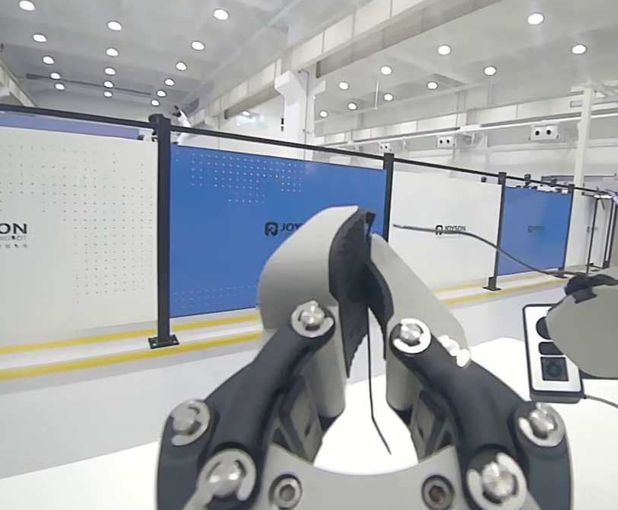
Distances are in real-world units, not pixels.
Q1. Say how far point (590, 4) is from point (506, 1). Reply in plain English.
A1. It comes to 3.7 ft.

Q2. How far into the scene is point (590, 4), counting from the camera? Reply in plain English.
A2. Roughly 13.8 ft from the viewpoint.

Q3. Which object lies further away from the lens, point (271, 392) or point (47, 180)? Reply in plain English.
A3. That would be point (47, 180).

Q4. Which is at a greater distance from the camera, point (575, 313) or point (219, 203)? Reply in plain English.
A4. That's point (219, 203).

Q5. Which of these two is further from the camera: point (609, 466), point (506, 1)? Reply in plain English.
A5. It's point (506, 1).

